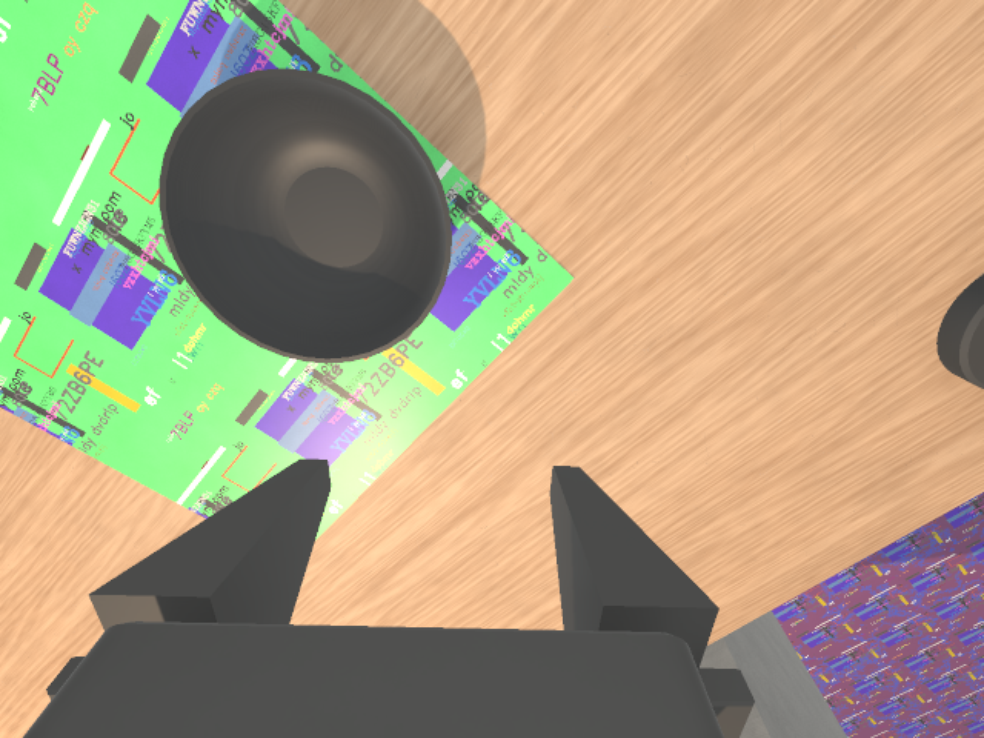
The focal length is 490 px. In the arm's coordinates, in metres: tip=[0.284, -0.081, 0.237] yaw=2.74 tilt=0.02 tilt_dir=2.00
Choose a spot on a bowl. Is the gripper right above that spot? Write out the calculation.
Bowl: pixel (305, 216)
Going straight down, the gripper lands at: (464, 274)
Offset right in the picture ≈ -0.094 m
Offset up in the picture ≈ 0.033 m
Picture right, in the arm's axes = (cos(yaw), sin(yaw)) = (cos(2.74), sin(2.74)) = (-0.920, 0.391)
Picture up, in the arm's axes = (-sin(yaw), cos(yaw)) = (-0.391, -0.920)
Move = offset right × picture right + offset up × picture up = -0.094 × (-0.920, 0.391) + 0.033 × (-0.391, -0.920) = (0.074, -0.067) m
Goal = tip + move = (0.284, -0.081) + (0.074, -0.067) = (0.358, -0.148) m
Length of the move = √(0.074² + (-0.067)²) = 0.100 m
Lined up (within 0.02 m)? 0.100 ≥ 0.02, so no
